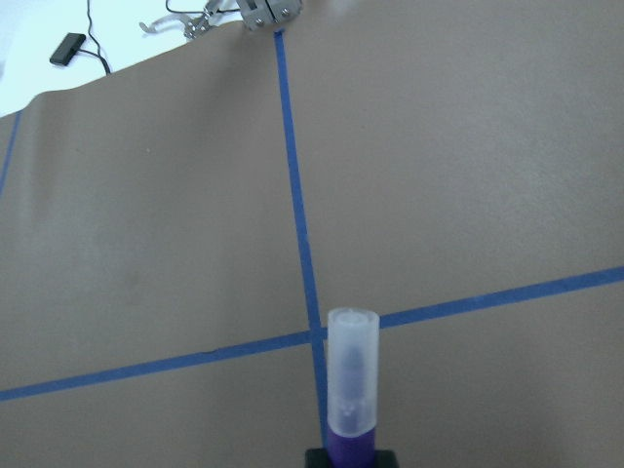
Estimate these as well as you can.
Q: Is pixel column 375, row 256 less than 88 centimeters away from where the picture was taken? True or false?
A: True.
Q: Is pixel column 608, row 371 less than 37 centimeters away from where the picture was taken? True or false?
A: True.
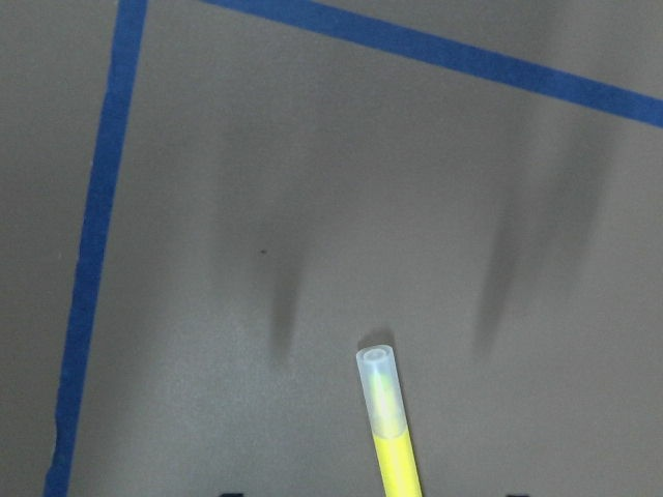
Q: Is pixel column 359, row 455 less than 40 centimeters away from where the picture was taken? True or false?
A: True.
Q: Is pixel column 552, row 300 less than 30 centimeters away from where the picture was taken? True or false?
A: True.
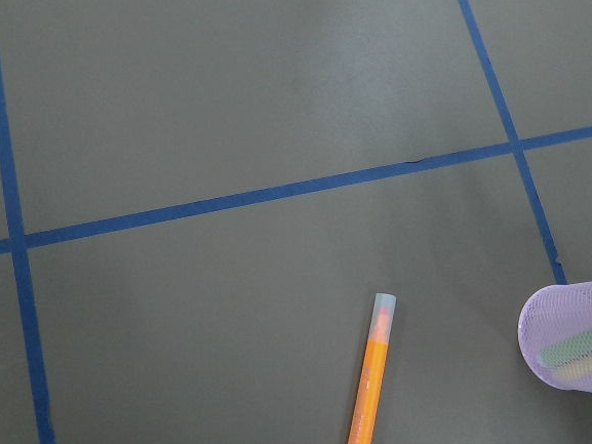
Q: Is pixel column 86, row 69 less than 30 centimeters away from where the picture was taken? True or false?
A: False.
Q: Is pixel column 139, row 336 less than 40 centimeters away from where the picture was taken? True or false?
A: True.
